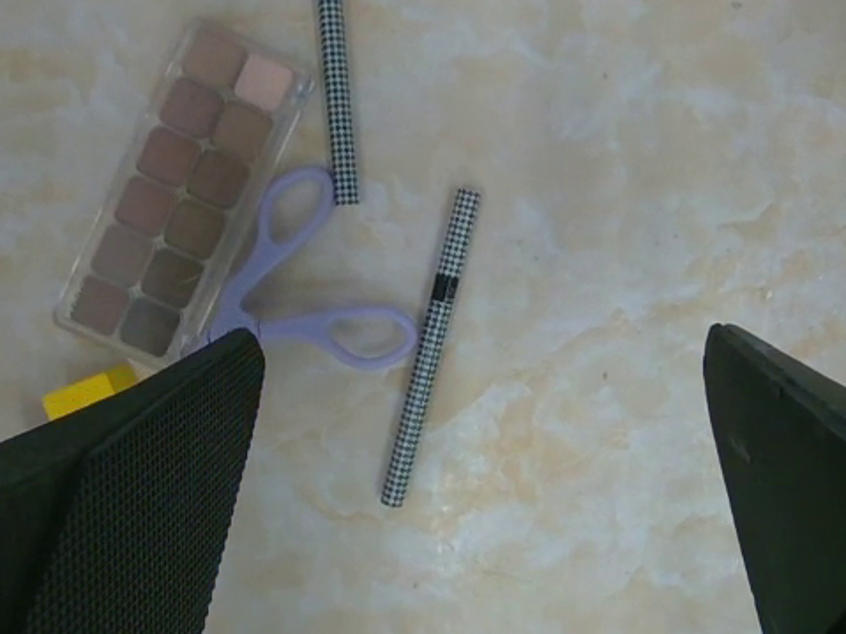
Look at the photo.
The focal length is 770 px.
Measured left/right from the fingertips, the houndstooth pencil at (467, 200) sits 0.6cm left.
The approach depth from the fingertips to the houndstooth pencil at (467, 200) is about 12.8cm.
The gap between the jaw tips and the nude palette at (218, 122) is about 19.3cm.
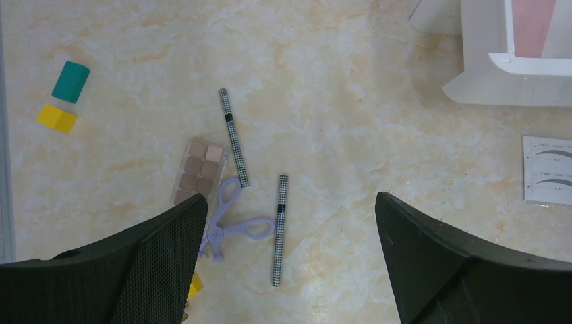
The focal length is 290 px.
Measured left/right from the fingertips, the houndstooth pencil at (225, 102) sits 8.4cm left.
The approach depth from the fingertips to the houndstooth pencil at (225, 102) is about 21.5cm.
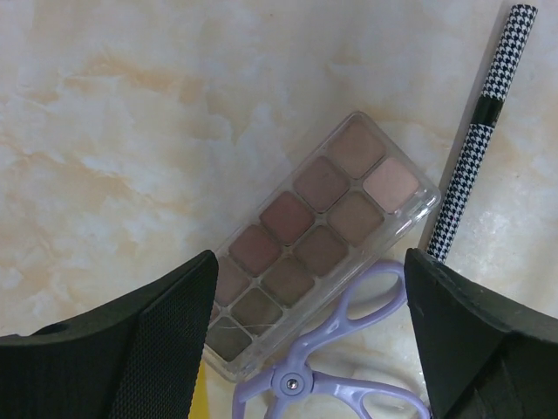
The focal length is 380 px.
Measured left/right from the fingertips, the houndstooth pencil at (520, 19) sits 8.0cm right.
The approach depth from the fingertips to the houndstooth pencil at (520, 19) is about 6.6cm.
